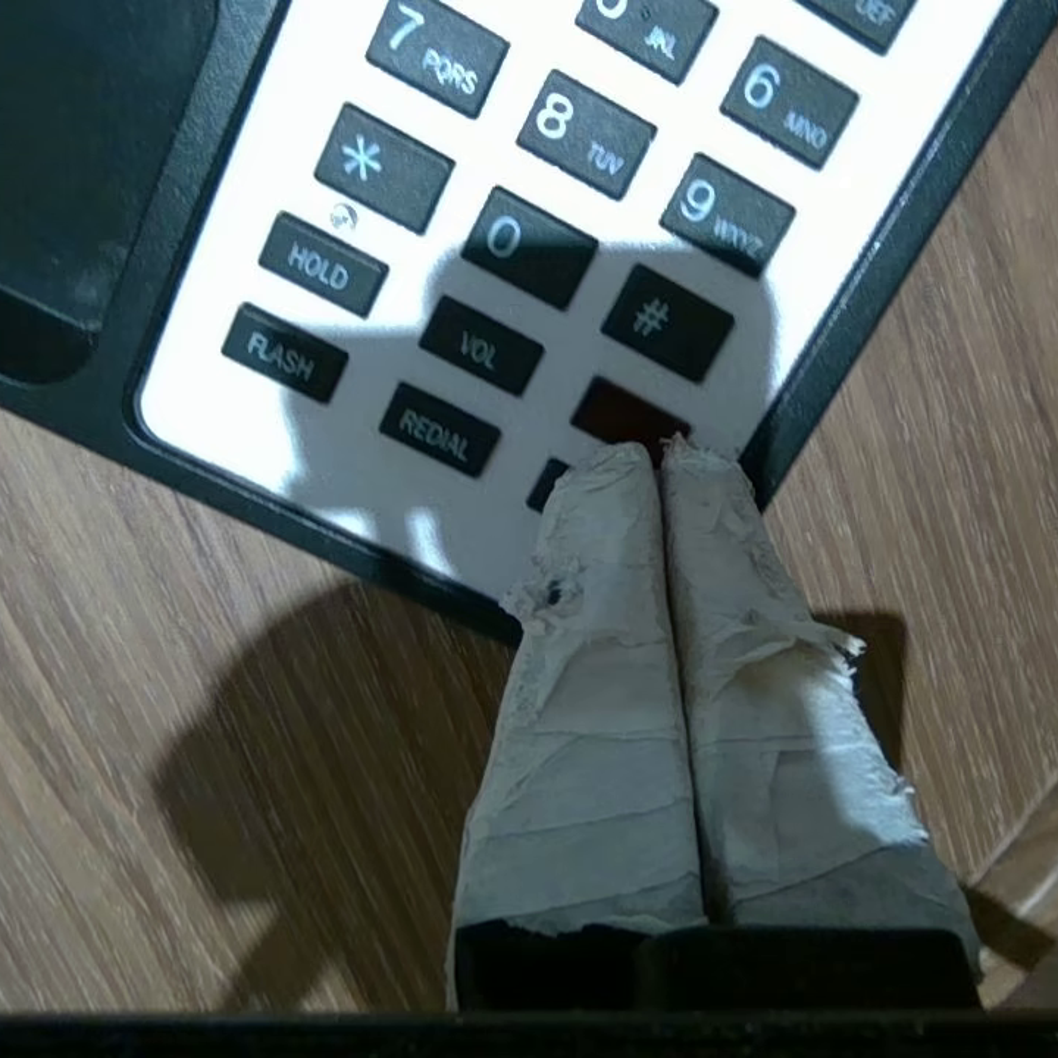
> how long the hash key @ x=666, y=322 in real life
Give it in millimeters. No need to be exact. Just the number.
14
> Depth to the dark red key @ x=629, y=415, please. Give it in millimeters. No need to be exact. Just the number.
123
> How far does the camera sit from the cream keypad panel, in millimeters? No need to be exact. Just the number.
117
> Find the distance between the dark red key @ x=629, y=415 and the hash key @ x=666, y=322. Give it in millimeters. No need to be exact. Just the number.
13
